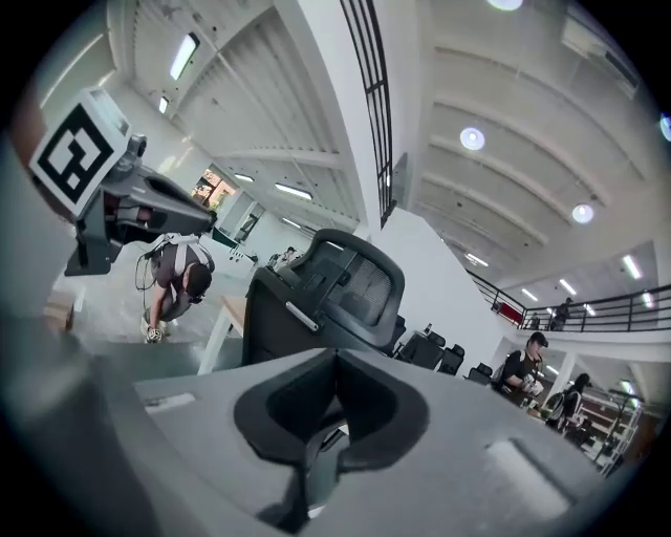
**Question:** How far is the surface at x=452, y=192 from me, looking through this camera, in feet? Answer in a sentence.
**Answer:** From where the picture was taken, the surface at x=452, y=192 is about 14.9 ft away.

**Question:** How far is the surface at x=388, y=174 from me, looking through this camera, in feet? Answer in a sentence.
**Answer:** From where the picture was taken, the surface at x=388, y=174 is about 9.0 ft away.

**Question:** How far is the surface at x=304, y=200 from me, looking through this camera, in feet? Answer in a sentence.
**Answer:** From where the picture was taken, the surface at x=304, y=200 is about 12.6 ft away.

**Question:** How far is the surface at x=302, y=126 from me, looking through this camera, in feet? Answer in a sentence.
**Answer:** From where the picture was taken, the surface at x=302, y=126 is about 5.1 ft away.

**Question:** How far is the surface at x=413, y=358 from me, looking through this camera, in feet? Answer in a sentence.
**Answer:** From where the picture was taken, the surface at x=413, y=358 is about 6.9 ft away.

